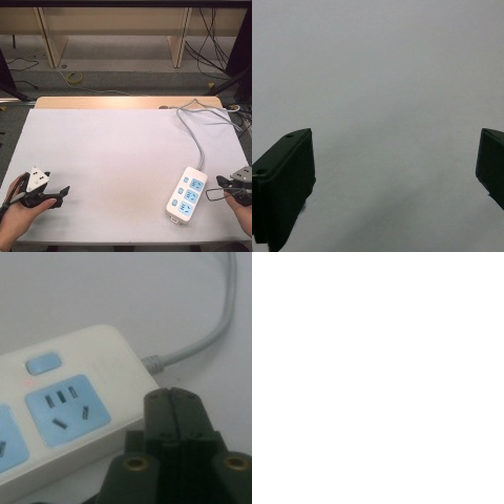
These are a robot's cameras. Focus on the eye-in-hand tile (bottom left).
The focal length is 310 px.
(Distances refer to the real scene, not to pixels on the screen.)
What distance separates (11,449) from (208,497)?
10.0cm

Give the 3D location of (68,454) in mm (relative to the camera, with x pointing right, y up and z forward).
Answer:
(-27, -36, 144)

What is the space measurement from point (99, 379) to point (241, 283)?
18.7 centimetres

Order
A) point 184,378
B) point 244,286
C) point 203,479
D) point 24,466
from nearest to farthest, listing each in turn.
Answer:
point 203,479 → point 24,466 → point 184,378 → point 244,286

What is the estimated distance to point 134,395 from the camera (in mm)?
165

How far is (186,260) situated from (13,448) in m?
0.236

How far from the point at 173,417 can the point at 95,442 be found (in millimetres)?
66

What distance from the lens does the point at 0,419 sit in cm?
15.1

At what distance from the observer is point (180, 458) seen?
8.1 centimetres

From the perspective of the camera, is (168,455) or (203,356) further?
(203,356)

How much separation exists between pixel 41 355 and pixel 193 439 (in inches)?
4.69

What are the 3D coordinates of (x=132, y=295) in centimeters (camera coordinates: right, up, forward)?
(0.6, 6.9, 25.8)

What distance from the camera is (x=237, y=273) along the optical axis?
0.948 ft

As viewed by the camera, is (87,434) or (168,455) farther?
(87,434)

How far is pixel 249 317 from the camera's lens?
0.838ft

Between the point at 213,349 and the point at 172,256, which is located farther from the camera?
the point at 172,256

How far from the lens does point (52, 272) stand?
26.5cm

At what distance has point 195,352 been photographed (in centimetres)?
20.7

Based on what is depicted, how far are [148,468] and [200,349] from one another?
0.499ft

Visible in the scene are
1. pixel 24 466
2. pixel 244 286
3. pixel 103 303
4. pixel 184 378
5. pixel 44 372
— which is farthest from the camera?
pixel 244 286

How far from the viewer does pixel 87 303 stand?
9.74 inches

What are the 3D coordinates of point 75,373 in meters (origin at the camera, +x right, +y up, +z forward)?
(-0.028, 0.002, 0.171)

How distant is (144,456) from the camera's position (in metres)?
0.075
